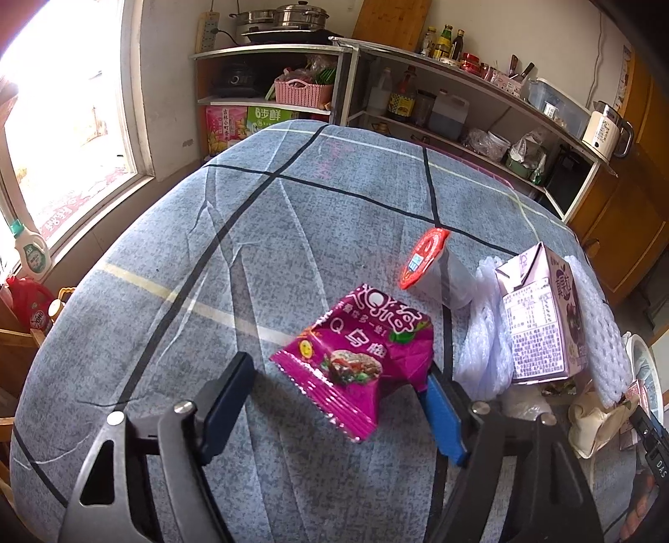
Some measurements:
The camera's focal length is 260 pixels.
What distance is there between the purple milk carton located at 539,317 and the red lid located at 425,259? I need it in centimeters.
7.4 centimeters
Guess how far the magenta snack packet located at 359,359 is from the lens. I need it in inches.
3.8 inches
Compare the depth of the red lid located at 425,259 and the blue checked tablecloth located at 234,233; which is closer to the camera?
The red lid
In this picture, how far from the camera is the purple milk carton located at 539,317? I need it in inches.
3.7 inches
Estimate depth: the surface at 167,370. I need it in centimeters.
10.7 centimeters
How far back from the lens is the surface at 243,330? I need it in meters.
0.130 meters
